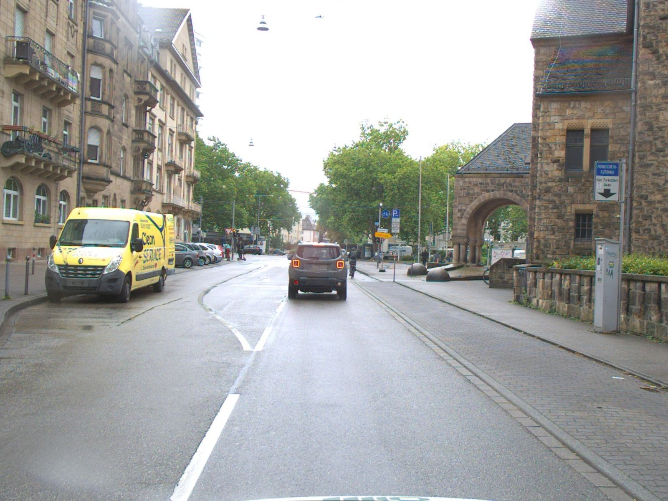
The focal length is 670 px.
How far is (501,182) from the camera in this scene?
46.7m

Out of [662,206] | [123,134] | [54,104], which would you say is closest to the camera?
[662,206]

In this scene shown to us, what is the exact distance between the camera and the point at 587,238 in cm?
2349

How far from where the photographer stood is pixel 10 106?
2990cm

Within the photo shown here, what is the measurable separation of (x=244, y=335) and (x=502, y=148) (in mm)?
39998

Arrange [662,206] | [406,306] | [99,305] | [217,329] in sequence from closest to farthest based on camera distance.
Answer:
[217,329]
[99,305]
[406,306]
[662,206]

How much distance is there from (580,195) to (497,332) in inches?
470

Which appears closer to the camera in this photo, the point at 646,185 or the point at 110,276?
the point at 110,276

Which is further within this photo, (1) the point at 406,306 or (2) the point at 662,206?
(2) the point at 662,206

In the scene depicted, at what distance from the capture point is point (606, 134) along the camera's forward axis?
23.3 metres

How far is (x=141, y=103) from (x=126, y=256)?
36.4m

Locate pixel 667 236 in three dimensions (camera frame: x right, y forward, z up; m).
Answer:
(10.07, 20.24, 0.39)

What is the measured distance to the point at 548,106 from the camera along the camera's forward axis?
23855 mm

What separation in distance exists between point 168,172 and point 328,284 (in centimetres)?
4750

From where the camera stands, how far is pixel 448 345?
35.7 feet

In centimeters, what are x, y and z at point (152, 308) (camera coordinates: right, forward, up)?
(-433, 1616, -133)

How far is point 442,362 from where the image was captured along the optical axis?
924cm

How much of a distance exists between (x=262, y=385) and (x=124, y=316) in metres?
7.54

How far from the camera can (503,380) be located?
796 cm

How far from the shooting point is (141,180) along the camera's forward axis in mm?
51272

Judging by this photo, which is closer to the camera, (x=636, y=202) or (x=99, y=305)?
(x=99, y=305)

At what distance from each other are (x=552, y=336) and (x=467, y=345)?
2210 millimetres

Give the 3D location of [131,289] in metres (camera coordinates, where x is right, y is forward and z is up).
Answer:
(-5.42, 18.11, -0.98)
